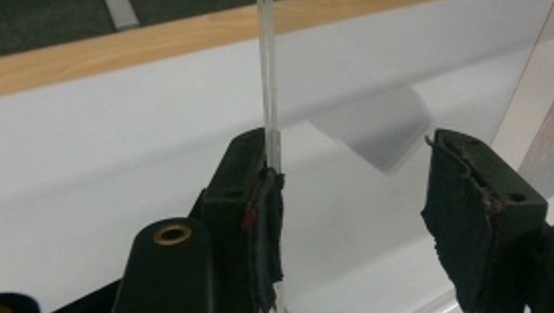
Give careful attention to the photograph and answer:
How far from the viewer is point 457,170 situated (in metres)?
0.088

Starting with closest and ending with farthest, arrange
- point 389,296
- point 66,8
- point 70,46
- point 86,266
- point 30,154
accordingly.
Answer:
point 389,296, point 86,266, point 30,154, point 70,46, point 66,8

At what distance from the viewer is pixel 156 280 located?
0.208 feet

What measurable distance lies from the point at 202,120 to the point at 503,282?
0.818 ft

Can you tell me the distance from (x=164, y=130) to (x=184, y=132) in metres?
0.013

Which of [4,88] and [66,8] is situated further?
[66,8]

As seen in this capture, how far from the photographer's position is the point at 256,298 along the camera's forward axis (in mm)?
82

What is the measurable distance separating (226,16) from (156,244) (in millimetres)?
370

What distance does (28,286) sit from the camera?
224mm

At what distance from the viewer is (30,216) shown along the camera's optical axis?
0.250 meters

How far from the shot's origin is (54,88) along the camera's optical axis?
31.3 centimetres

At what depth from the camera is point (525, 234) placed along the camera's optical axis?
0.238 ft

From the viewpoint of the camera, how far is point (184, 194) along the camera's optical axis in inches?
10.36

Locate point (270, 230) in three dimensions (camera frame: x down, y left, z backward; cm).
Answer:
(1.5, 0.1, -8.9)

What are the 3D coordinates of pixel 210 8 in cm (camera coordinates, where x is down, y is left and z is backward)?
(-50.7, 22.5, -149.7)

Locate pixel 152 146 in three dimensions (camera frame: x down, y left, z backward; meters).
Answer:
(-0.006, 0.079, -0.286)

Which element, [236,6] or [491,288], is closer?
[491,288]

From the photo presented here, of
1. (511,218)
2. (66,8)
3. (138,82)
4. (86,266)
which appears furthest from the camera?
(66,8)

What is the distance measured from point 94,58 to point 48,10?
128.6 centimetres

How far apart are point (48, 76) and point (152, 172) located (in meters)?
0.138

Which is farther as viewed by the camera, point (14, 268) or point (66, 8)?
point (66, 8)

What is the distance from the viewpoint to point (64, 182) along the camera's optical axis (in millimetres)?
265

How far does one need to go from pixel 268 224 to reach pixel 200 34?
32.9 cm
